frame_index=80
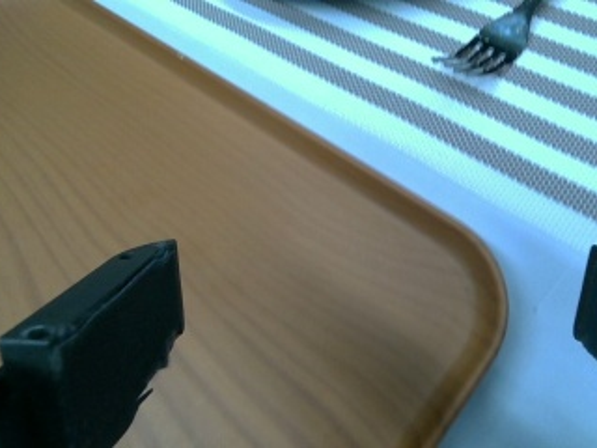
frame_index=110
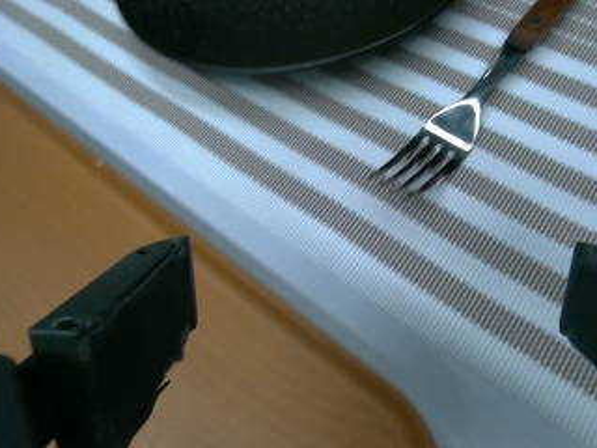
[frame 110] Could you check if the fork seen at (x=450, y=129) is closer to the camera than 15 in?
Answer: yes
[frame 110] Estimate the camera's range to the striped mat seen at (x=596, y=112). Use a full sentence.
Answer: The striped mat seen at (x=596, y=112) lies at roughly 6.6 in from the camera.
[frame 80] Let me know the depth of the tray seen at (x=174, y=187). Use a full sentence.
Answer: The distance between the lens and the tray seen at (x=174, y=187) is 7.2 in.
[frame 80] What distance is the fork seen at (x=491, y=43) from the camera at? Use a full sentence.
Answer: Seen from the camera, the fork seen at (x=491, y=43) lies at a depth of 7.4 in.
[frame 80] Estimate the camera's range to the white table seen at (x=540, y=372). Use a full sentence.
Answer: From the lens, the white table seen at (x=540, y=372) is about 4.9 in away.
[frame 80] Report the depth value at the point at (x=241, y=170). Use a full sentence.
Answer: From where the picture was taken, the point at (x=241, y=170) is about 7.1 in away.
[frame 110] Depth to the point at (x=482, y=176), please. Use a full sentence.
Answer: By my estimate, the point at (x=482, y=176) is 6.6 in from the camera.
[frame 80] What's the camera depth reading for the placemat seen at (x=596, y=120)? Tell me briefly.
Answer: The depth of the placemat seen at (x=596, y=120) is 6.2 in.
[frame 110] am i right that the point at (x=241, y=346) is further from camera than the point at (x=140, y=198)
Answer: no
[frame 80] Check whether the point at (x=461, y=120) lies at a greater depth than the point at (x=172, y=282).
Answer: yes
